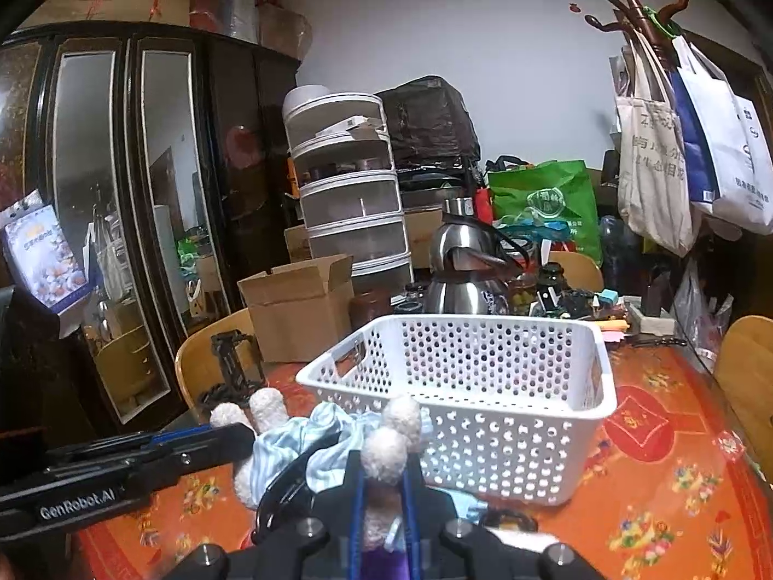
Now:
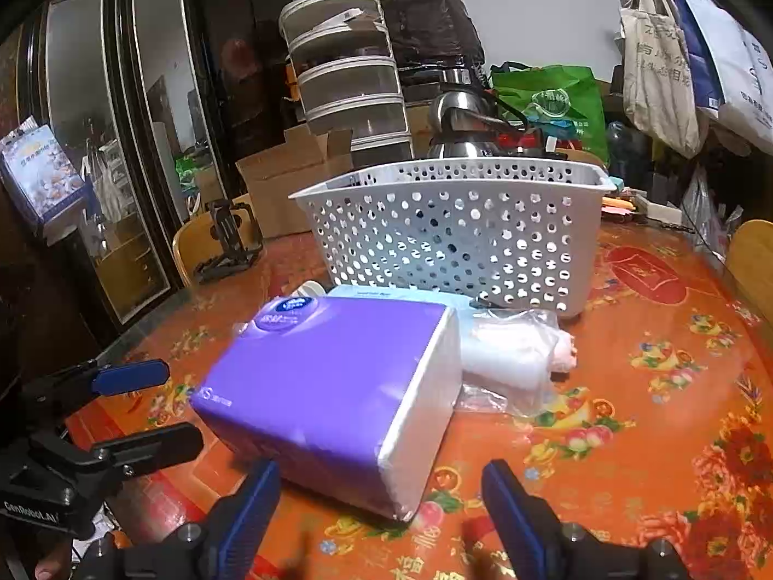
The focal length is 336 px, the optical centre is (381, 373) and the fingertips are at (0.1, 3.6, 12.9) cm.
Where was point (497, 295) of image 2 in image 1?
[494, 490]
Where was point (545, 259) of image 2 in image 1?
[541, 468]
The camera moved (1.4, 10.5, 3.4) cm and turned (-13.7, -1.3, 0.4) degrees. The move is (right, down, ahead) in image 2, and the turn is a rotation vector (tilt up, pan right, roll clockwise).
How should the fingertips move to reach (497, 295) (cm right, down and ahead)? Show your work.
Match in image 1: (494, 490)
Lens distortion: too large to triangulate
Depth by eye ≈ 27.2 cm
Right of the camera ≈ 10.0 cm
Down from the camera ≈ -6.7 cm
Offset = (right, down, depth) - fingertips = (10.0, -6.7, 27.2) - (0.1, 3.6, 12.9) = (9.9, -10.3, 14.3) cm
Would the fingertips close on that exact spot? no
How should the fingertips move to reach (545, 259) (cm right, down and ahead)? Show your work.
Match in image 1: (541, 468)
Lens distortion: too large to triangulate
Depth by eye ≈ 22.5 cm
Right of the camera ≈ 12.6 cm
Down from the camera ≈ -8.7 cm
Offset = (right, down, depth) - fingertips = (12.6, -8.7, 22.5) - (0.1, 3.6, 12.9) = (12.5, -12.3, 9.6) cm
Would the fingertips close on that exact spot? no
